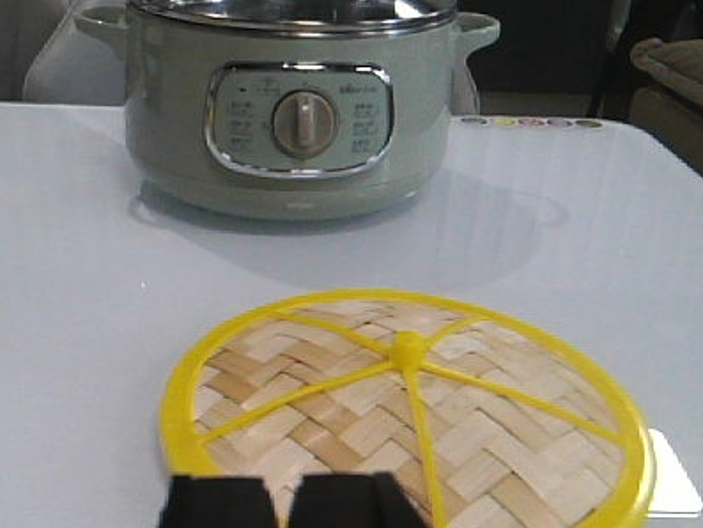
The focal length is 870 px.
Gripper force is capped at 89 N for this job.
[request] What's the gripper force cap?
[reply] 89 N
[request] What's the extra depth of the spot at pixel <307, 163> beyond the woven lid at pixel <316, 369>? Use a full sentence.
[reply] The depth of the spot at pixel <307, 163> minus the depth of the woven lid at pixel <316, 369> comes out to 0.169 metres.
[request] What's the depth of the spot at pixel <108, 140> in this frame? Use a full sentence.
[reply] From the viewpoint of this photo, the spot at pixel <108, 140> is 0.759 metres away.
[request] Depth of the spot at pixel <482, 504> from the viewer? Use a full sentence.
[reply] From the viewpoint of this photo, the spot at pixel <482, 504> is 0.334 metres away.
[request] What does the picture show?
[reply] A round woven lid with a yellow rim lies on a white table in front of a pale green electric cooking pot, with the dark tips of a gripper at the bottom edge.
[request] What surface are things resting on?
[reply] They are on a smooth, glossy white table.
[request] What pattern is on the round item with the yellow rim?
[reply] A zigzag basket weave
